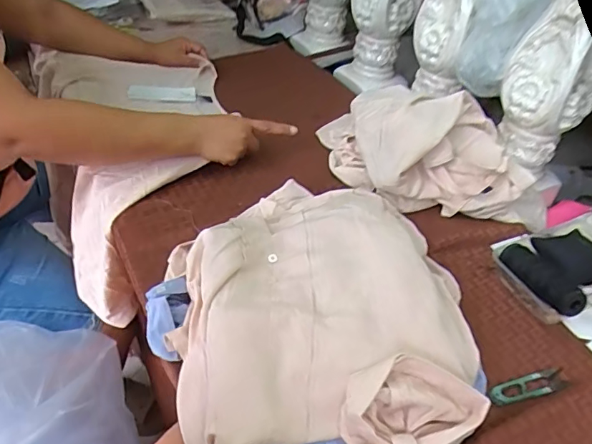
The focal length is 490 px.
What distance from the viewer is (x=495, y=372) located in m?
0.539

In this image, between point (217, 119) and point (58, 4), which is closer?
point (217, 119)

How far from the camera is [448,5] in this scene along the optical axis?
2.806 ft

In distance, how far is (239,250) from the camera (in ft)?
1.781

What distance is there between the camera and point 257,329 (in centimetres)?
47.2

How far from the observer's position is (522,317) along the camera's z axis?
1.999 feet

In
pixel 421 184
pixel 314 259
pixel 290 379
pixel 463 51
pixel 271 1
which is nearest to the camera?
pixel 290 379

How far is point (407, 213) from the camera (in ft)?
2.326

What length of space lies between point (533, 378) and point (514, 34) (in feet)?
1.668

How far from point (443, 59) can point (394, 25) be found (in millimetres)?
192

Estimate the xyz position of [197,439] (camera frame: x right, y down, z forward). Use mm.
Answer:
(-87, 192, 434)

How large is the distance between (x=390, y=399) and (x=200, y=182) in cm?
42.1

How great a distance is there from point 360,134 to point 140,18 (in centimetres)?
71.3

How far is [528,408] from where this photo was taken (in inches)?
20.26

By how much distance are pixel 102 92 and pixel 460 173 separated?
2.088ft

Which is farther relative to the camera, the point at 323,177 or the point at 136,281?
the point at 323,177

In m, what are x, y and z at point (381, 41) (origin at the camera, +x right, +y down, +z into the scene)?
(0.179, -0.379, 1.033)

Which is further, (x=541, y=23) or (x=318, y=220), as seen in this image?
(x=541, y=23)

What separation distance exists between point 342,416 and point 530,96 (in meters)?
0.564

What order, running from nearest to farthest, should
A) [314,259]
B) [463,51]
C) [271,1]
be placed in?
1. [314,259]
2. [463,51]
3. [271,1]

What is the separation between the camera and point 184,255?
591 mm

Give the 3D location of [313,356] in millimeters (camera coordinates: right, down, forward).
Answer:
(16, 126, 460)

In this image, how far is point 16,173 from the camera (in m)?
0.799
